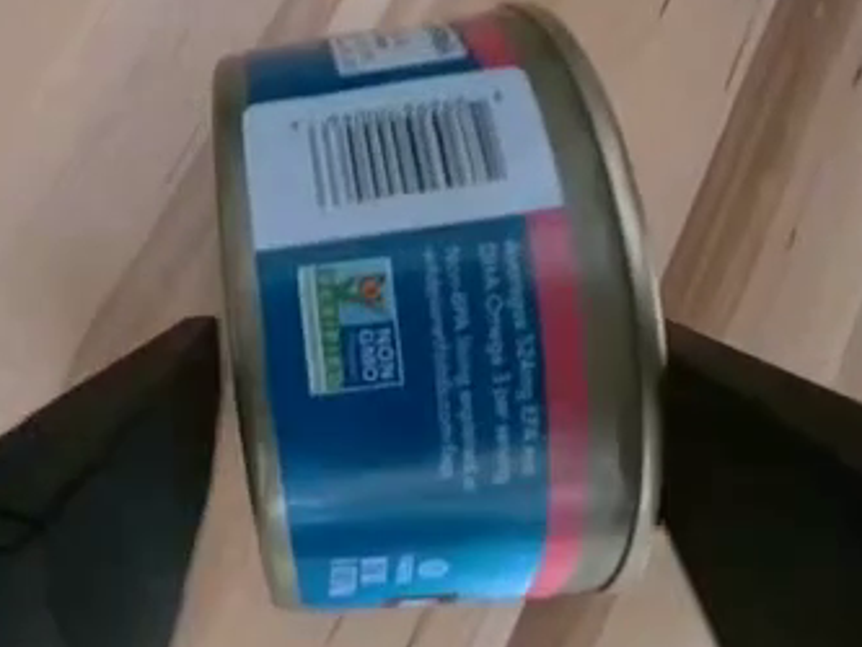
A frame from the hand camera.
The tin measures 4.6 centimetres across.
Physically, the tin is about 6.8 centimetres in length.
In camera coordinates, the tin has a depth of 8.6 centimetres.
